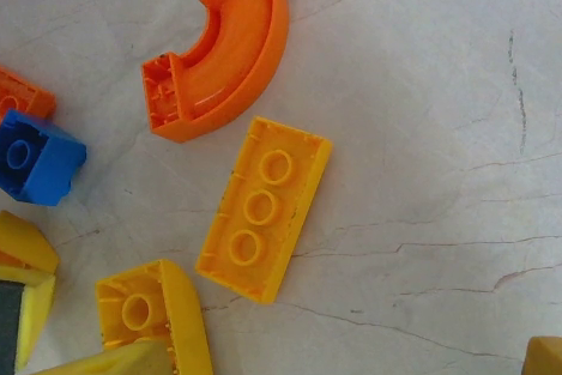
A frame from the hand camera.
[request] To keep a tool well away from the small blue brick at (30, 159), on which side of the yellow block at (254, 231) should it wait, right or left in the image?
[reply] Right
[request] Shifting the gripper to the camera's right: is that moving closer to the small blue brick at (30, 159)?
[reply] No
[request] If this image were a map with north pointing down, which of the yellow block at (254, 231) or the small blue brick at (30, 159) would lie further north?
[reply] The yellow block
